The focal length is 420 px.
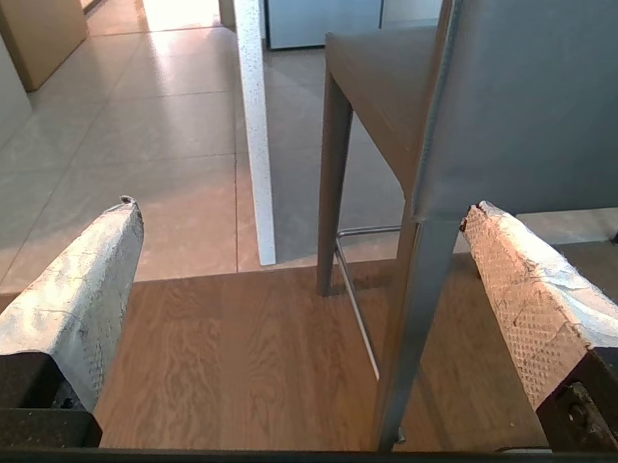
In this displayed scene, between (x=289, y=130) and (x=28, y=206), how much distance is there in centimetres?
93.4

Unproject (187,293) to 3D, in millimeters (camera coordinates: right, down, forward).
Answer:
(-288, 146, 969)

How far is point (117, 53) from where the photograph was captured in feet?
7.807

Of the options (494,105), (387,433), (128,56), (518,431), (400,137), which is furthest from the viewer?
(128,56)

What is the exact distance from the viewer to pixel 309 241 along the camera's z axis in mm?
1118

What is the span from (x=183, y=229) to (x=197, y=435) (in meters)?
0.588

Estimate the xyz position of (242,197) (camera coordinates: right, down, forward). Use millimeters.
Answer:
(-206, -106, 1273)

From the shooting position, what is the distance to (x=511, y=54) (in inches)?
10.54

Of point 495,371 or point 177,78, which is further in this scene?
point 177,78

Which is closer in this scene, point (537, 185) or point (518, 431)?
point (537, 185)

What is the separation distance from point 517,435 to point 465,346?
18.3cm

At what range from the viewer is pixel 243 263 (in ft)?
3.452

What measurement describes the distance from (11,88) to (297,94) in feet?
3.936

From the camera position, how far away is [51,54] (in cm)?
213.8

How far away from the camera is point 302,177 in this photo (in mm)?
1361

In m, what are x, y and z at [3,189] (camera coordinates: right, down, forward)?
(-1.018, -0.142, 1.299)

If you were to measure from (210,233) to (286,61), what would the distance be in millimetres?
1391

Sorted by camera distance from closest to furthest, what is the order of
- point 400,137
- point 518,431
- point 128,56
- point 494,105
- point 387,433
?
point 494,105 < point 400,137 < point 387,433 < point 518,431 < point 128,56

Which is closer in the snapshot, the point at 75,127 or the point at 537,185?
the point at 537,185

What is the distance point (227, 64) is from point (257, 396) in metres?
1.856

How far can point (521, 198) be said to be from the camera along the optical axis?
13.67 inches

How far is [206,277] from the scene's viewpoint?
3.313 ft

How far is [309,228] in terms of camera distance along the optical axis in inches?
45.77
